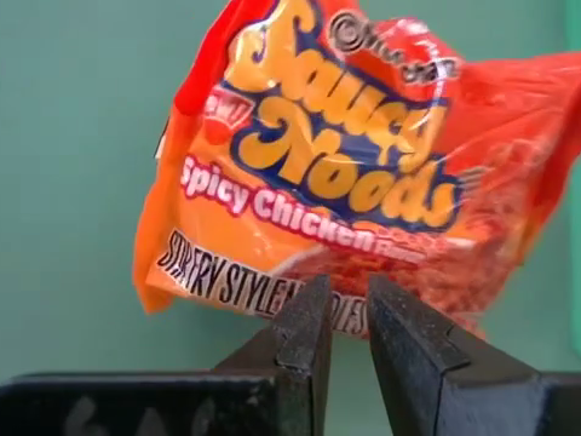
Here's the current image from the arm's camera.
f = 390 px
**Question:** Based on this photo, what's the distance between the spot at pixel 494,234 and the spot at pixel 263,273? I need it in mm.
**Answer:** The spot at pixel 263,273 lies at a distance from the spot at pixel 494,234 of about 68 millimeters.

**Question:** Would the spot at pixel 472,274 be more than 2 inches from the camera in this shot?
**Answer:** yes

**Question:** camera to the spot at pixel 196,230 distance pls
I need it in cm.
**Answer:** Relative to the camera, the spot at pixel 196,230 sits at a depth of 10.9 centimeters.

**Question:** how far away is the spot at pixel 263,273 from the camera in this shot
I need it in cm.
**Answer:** The spot at pixel 263,273 has a depth from the camera of 10.8 centimeters.

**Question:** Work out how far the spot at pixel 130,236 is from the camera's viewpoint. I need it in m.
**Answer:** The spot at pixel 130,236 lies at roughly 0.150 meters from the camera.

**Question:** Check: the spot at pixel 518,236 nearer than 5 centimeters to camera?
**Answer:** no

